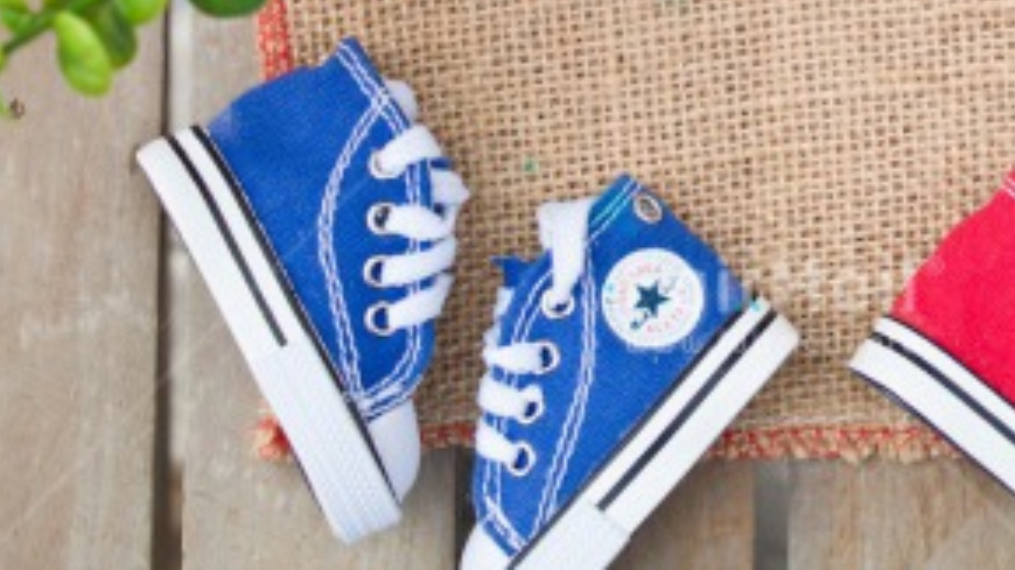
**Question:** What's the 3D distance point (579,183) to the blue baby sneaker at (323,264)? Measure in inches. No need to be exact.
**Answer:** ~3 inches

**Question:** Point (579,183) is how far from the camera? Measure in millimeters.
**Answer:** ~681 millimeters

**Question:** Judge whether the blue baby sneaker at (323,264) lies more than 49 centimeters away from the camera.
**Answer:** yes

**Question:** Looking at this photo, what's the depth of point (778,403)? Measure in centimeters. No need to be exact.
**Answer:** ~68 centimeters

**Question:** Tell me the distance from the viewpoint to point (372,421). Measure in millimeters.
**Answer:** ~654 millimeters

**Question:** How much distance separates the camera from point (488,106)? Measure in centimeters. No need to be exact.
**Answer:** ~68 centimeters

